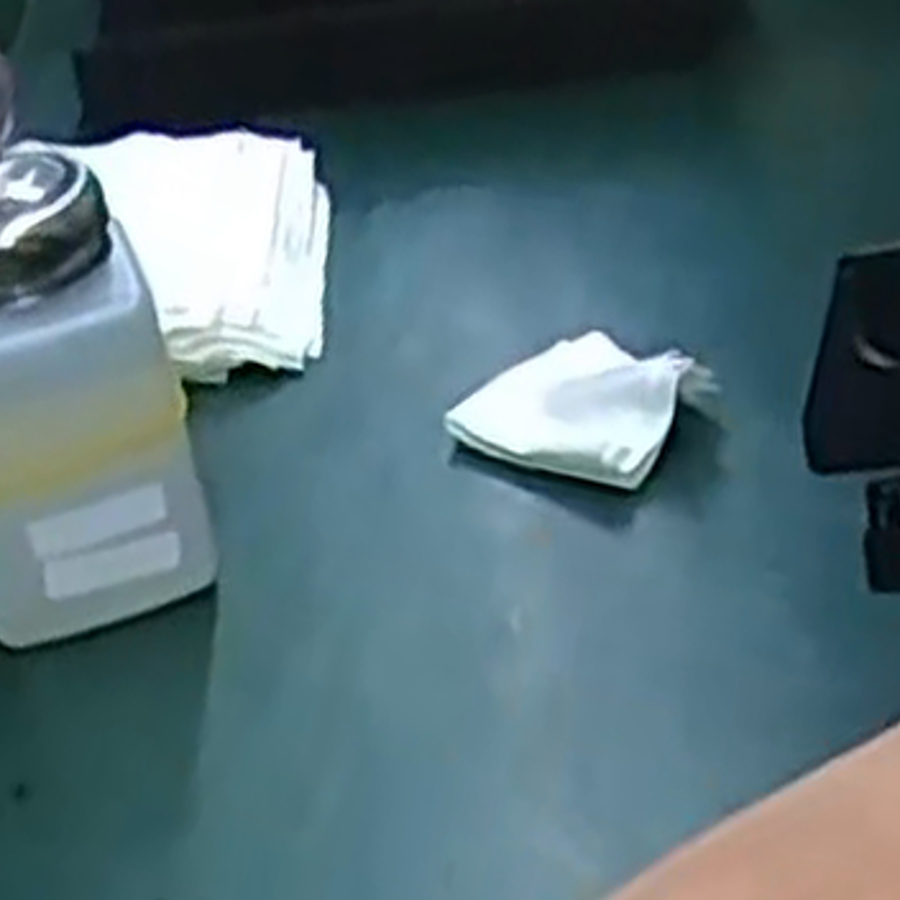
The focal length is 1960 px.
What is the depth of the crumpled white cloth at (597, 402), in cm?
49.0
